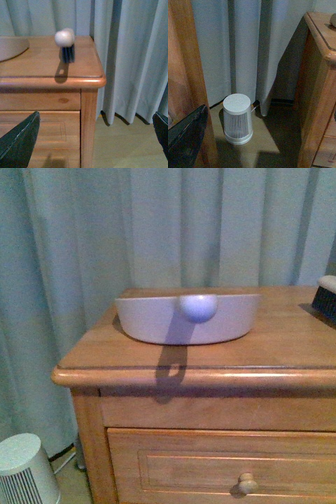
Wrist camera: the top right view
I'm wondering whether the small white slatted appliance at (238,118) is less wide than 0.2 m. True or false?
true

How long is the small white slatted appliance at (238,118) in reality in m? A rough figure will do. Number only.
0.24

